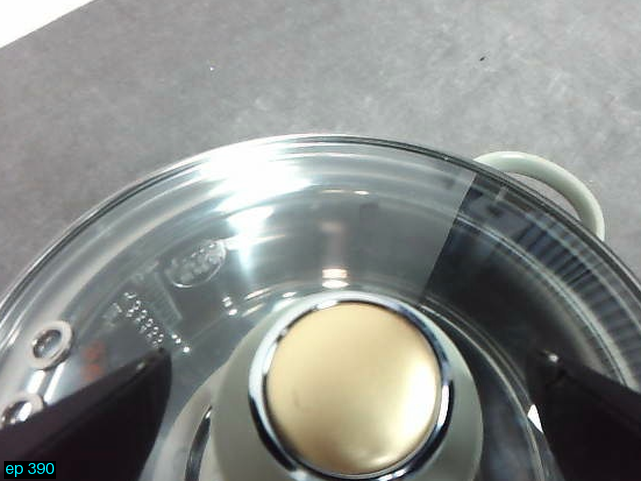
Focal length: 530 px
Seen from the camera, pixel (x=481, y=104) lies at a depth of 43 cm.
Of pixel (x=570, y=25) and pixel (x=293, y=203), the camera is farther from pixel (x=570, y=25).
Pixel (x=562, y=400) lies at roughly 11 cm from the camera.
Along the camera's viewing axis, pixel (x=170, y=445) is 24 cm out.
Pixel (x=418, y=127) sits 42 cm from the camera.
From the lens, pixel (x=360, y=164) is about 23 cm away.
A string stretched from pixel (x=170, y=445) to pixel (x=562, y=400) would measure 19 cm.
